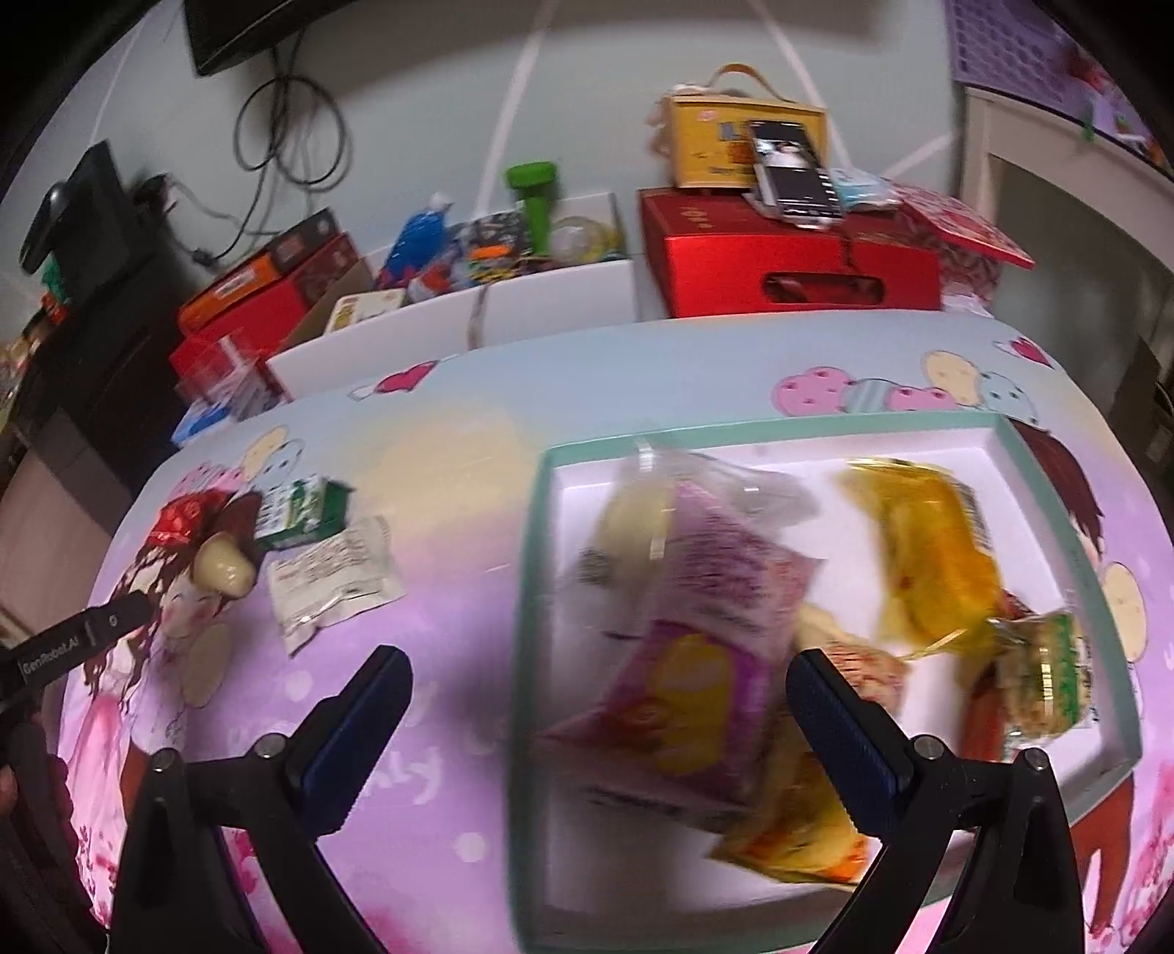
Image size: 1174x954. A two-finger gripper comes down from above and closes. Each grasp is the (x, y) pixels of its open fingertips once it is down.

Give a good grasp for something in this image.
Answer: [[258, 569], [332, 475]]

